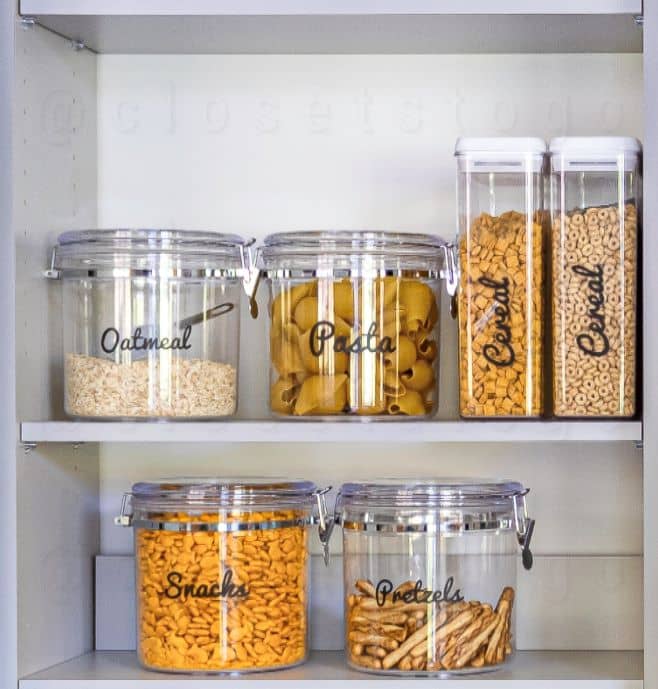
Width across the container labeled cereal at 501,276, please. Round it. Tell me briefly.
The real-world width of the container labeled cereal at 501,276 is close to 0.1m.
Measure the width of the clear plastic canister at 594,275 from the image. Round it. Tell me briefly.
The breadth of the clear plastic canister at 594,275 is about 0.1m.
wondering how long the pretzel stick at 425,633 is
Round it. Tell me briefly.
The real-world length of the pretzel stick at 425,633 comes to approximately 0.1m.
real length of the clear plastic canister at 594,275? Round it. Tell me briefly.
The length of the clear plastic canister at 594,275 is about 0.3m.
